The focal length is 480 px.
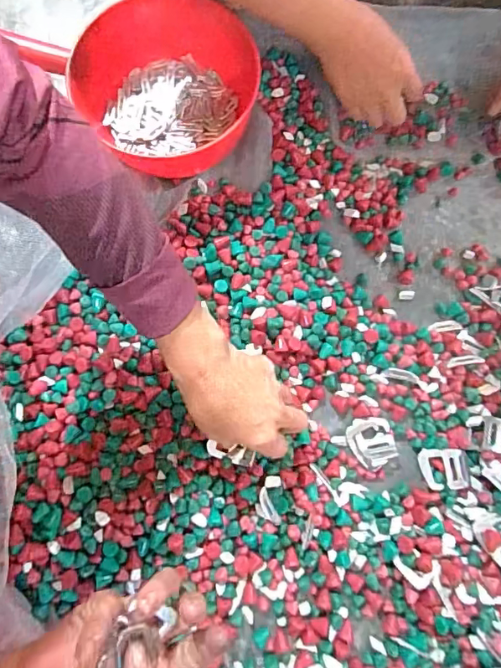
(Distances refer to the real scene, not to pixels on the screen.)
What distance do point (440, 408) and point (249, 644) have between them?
0.899 ft

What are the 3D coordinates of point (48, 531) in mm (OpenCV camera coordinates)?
(-178, 167, 444)

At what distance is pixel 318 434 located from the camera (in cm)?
48.9

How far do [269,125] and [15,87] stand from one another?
1.105 ft

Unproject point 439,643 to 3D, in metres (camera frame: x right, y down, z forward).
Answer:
(0.160, 0.259, 0.467)

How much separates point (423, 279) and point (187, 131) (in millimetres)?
300

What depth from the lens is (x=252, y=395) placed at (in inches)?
15.00

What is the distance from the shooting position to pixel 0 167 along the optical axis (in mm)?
247

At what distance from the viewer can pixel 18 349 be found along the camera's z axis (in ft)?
1.569

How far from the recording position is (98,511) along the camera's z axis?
1.486 feet

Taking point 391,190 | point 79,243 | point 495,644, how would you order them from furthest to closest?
point 391,190 → point 495,644 → point 79,243

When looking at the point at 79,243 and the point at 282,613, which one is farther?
the point at 282,613

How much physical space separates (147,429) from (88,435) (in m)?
0.056

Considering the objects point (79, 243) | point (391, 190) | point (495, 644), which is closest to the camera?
point (79, 243)

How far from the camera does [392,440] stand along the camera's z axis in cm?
48.5

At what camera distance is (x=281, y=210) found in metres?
0.505

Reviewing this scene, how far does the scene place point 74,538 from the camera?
0.449 meters

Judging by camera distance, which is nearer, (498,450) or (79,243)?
(79,243)

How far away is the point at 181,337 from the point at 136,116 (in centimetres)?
30.2

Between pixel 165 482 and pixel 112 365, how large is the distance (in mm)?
118

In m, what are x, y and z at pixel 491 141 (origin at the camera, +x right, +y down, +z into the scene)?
(0.266, -0.217, 0.521)

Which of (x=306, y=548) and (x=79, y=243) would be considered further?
(x=306, y=548)

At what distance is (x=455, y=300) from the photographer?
1.672 ft
